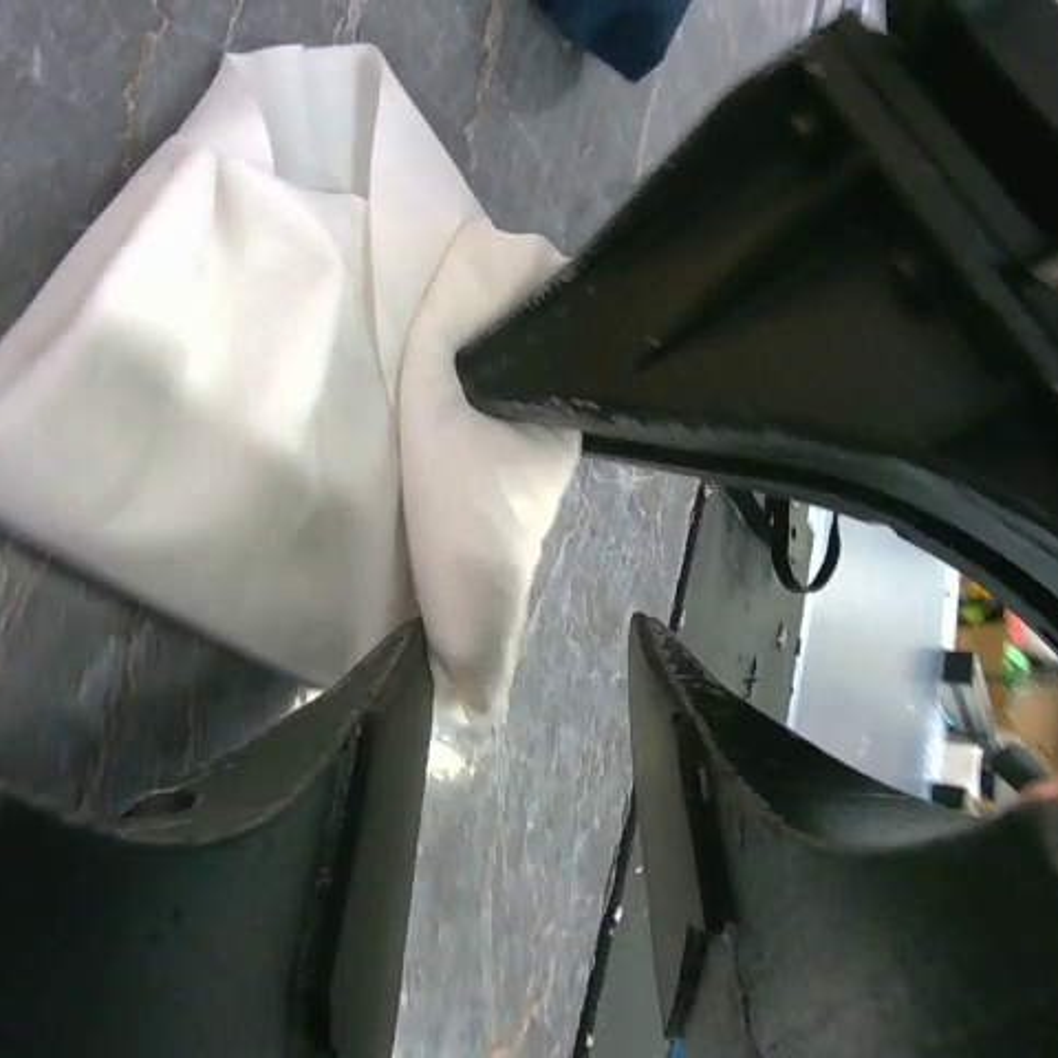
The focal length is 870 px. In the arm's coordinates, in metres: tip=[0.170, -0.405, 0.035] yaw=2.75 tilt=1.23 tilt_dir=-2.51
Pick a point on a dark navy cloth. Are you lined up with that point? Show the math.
Dark navy cloth: at (627, 34)
Where the gripper would land if lowered straight down: (529, 641)
Gap right in the picture ~ 0.054 m
Gap up in the picture ~ 0.142 m
Picture right, in the arm's axes = (cos(yaw), sin(yaw)) = (cos(2.75), sin(2.75)) = (-0.924, 0.382)
Picture up, in the arm's axes = (-sin(yaw), cos(yaw)) = (-0.382, -0.924)
Move = gap right * picture right + gap up * picture up = 0.054 * (-0.924, 0.382) + 0.142 * (-0.382, -0.924) = (-0.104, -0.111) m
Target = tip + move = (0.170, -0.405) + (-0.104, -0.111) = (0.066, -0.516) m
Length of the move = sqrt((-0.104)**2 + (-0.111)**2) = 0.152 m
Lined up (within 0.02 m)? 0.152 >= 0.02, so no
